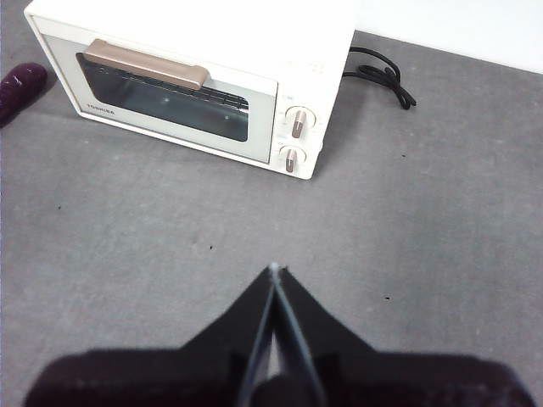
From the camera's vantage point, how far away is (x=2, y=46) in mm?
673

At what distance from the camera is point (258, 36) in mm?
440

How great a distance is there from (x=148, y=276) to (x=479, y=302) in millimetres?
449

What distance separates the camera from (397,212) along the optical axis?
1.920 ft

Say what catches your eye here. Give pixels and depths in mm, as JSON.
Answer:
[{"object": "oven", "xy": [191, 80], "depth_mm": 415}]

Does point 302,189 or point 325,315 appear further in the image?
point 302,189

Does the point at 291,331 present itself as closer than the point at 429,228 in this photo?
Yes

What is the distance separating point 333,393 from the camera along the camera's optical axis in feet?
0.199

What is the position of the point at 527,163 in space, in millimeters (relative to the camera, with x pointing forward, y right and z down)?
(656, 425, -67)

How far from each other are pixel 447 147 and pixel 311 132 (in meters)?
0.308

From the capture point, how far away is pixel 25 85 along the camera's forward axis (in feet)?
1.962

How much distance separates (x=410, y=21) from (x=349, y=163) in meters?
0.345

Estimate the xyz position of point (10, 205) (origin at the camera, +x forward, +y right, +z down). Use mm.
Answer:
(530, -370, 4)

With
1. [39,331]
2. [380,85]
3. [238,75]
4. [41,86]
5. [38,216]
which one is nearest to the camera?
[238,75]

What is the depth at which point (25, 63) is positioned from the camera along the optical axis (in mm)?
615

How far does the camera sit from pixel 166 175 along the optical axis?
578 millimetres

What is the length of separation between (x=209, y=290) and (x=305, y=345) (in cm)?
43.9

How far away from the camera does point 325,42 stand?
1.465ft
